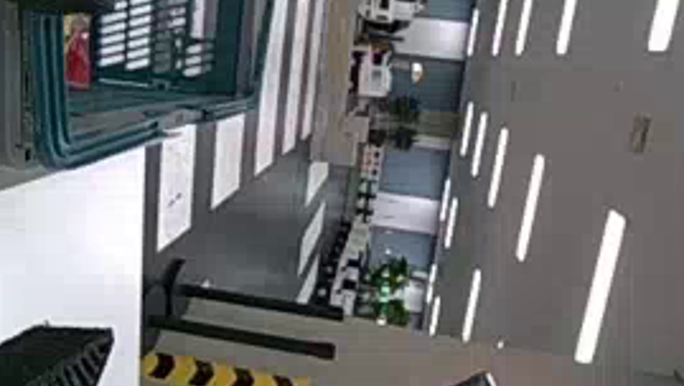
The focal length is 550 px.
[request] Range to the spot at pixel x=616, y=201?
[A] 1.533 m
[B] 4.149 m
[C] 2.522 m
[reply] B
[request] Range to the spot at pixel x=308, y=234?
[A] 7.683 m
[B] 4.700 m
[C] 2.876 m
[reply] A
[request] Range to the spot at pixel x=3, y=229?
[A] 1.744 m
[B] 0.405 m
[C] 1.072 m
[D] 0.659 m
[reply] B
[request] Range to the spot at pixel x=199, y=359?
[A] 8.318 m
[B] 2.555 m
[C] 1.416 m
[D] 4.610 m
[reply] B
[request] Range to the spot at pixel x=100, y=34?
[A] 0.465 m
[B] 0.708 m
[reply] A
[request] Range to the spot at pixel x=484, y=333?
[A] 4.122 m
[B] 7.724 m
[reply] B
